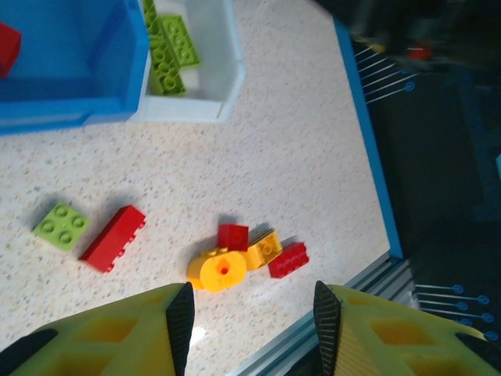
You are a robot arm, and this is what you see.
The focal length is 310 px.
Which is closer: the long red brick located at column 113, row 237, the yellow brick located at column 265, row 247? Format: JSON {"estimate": "long red brick"}
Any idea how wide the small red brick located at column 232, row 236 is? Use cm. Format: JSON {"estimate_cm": 4}
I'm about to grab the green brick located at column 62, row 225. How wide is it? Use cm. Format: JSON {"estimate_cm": 3}
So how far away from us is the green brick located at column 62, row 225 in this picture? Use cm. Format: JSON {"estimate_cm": 26}
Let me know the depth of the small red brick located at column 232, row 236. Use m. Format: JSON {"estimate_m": 0.37}
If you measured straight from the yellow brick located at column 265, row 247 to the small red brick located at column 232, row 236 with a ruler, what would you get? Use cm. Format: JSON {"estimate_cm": 6}
